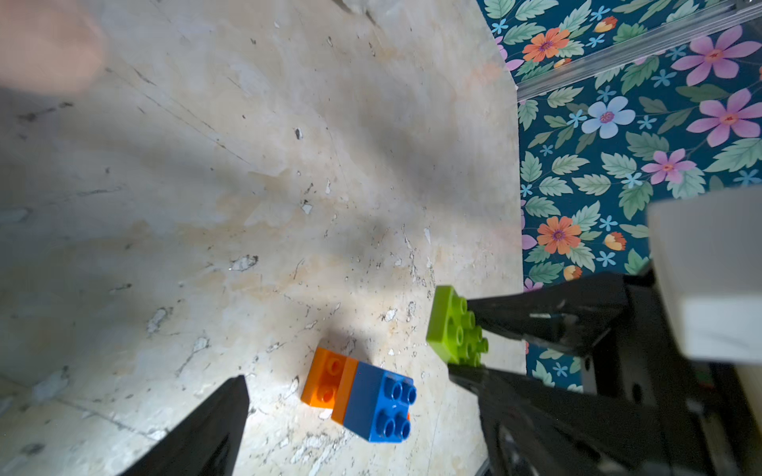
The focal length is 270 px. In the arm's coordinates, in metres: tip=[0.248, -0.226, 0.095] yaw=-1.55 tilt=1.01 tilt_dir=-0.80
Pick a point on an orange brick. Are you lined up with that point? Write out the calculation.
Orange brick: at (321, 387)
Where the gripper would land if lowered straight down: (256, 351)
Error right in the image ≈ 0.038 m
Error up in the image ≈ -0.026 m
Image right, in the arm's axes = (cos(yaw), sin(yaw)) = (cos(-1.55), sin(-1.55)) = (0.021, -1.000)
Image up, in the arm's axes = (-sin(yaw), cos(yaw)) = (1.000, 0.021)
Move = error right × image right + error up × image up = 0.038 × (0.021, -1.000) + (-0.026) × (1.000, 0.021) = (-0.025, -0.039) m
Target = tip + move = (0.248, -0.226) + (-0.025, -0.039) = (0.223, -0.265) m
Distance to move = √((-0.025)² + (-0.039)²) = 0.046 m
Lined up (within 0.02 m)? 0.046 ≥ 0.02, so no
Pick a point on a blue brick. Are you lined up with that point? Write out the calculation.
Blue brick: at (382, 397)
Where the gripper would land if lowered straight down: (256, 351)
Error right in the image ≈ 0.041 m
Error up in the image ≈ -0.020 m
Image right, in the arm's axes = (cos(yaw), sin(yaw)) = (cos(-1.55), sin(-1.55)) = (0.021, -1.000)
Image up, in the arm's axes = (-sin(yaw), cos(yaw)) = (1.000, 0.021)
Move = error right × image right + error up × image up = 0.041 × (0.021, -1.000) + (-0.020) × (1.000, 0.021) = (-0.019, -0.041) m
Target = tip + move = (0.248, -0.226) + (-0.019, -0.041) = (0.229, -0.267) m
Distance to move = √((-0.019)² + (-0.041)²) = 0.045 m
Lined up (within 0.02 m)? 0.045 ≥ 0.02, so no
